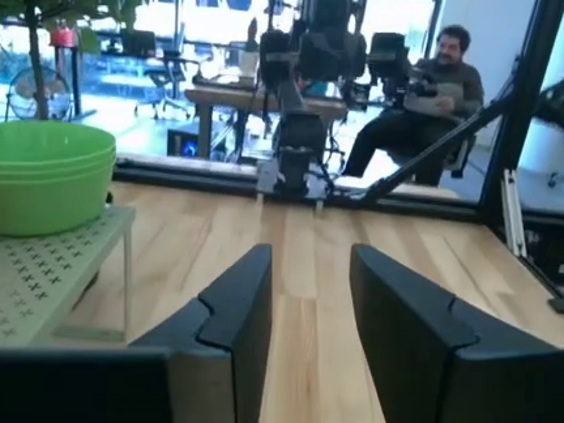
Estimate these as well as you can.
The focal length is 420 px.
Input: Tell me the sideways distance I'd have to cover to line up with the green bowl @ (18, 146). (in m) Answer in JSON. Use signs: + is right.
Output: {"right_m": -0.23}
Input: From this vantage point, how far off is the green bowl @ (18, 146), in m? Answer in JSON.
Output: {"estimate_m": 0.35}
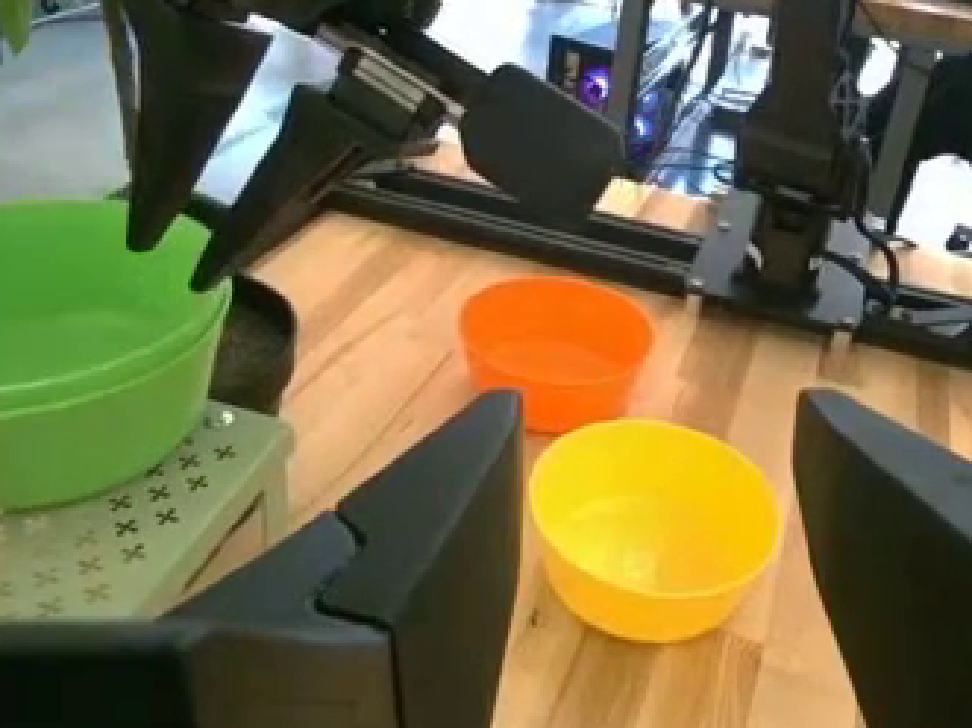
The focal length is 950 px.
Input: Tell me the sideways distance I'd have to cover to line up with the green mini bowl @ (33, 456). (in m) Answer in JSON. Use signs: + is right.
Output: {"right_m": -0.16}
Input: From this vantage point, how far off is the yellow bowl @ (653, 503), in m? Answer in JSON.
Output: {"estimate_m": 0.50}
